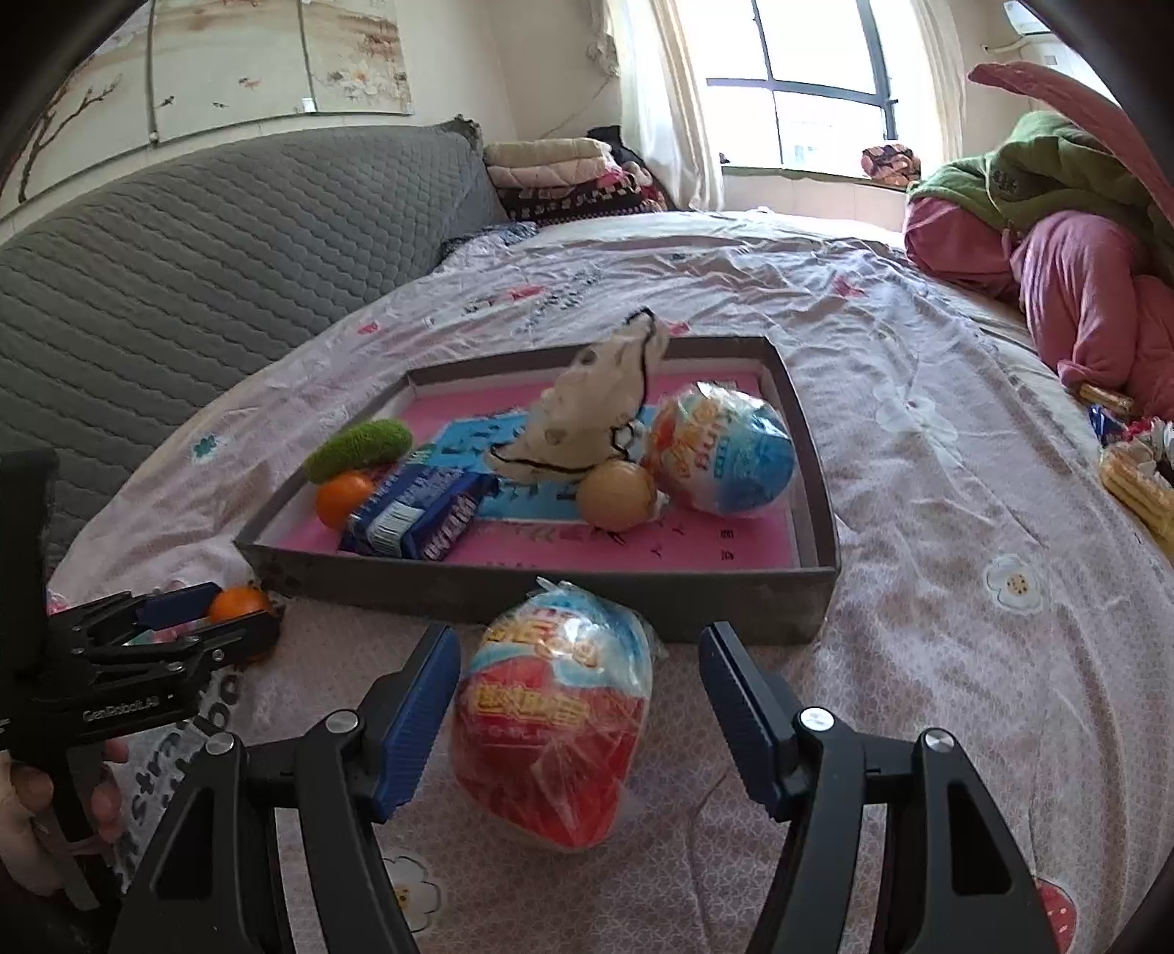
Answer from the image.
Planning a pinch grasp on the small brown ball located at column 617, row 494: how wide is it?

1.3 inches.

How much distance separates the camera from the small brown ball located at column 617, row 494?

7.3 inches.

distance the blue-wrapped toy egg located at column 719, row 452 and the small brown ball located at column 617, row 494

1.8 inches.

